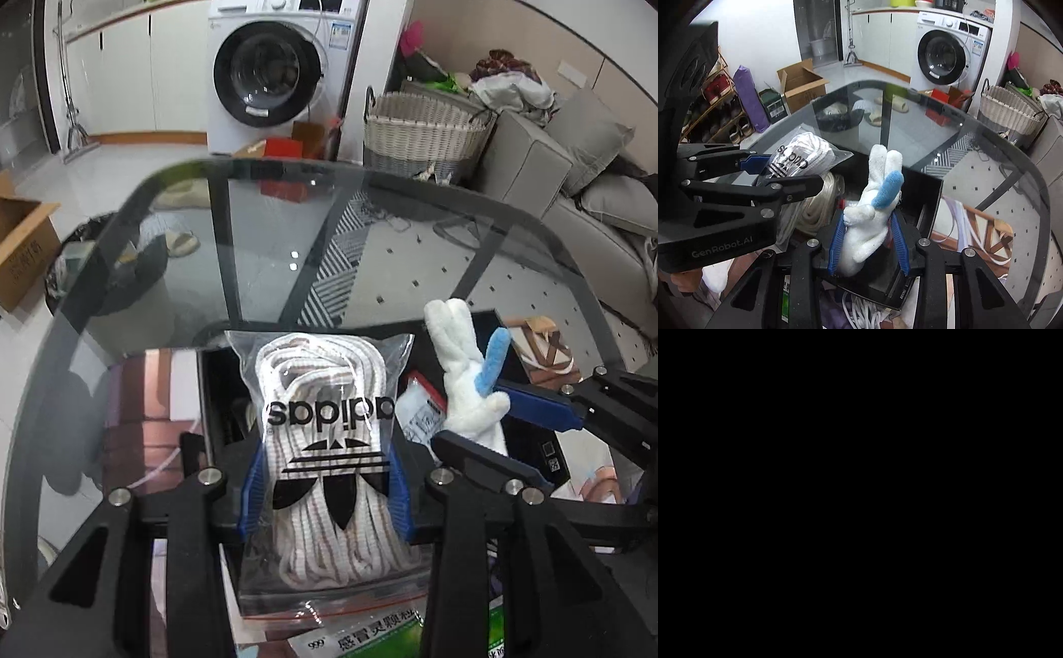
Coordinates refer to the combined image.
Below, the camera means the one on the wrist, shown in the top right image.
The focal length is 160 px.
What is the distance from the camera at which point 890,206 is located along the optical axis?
10.8cm

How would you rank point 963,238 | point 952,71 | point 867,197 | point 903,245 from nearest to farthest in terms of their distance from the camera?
1. point 903,245
2. point 867,197
3. point 963,238
4. point 952,71

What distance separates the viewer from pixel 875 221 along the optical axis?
0.336 ft

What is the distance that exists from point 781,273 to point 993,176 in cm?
33.9

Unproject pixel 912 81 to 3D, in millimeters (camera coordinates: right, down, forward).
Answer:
(399, -854, 1198)

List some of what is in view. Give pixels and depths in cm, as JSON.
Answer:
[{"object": "open black box", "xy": [926, 192], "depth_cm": 14.3}]

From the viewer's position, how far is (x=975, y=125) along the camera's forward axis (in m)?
0.305

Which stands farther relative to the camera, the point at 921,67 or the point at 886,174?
the point at 921,67

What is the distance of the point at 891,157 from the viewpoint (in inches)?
4.63

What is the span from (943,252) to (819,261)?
63 millimetres

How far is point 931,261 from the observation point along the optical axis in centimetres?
6.1

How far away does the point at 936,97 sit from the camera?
833 millimetres

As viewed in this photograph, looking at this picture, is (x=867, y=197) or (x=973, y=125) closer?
(x=867, y=197)

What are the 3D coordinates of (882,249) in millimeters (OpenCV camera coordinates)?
(15, 80, 153)

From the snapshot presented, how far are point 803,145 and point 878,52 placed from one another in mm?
1864

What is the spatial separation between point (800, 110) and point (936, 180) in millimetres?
352

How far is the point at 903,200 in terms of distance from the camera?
0.176 m

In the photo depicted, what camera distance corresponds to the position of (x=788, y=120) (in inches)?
12.65
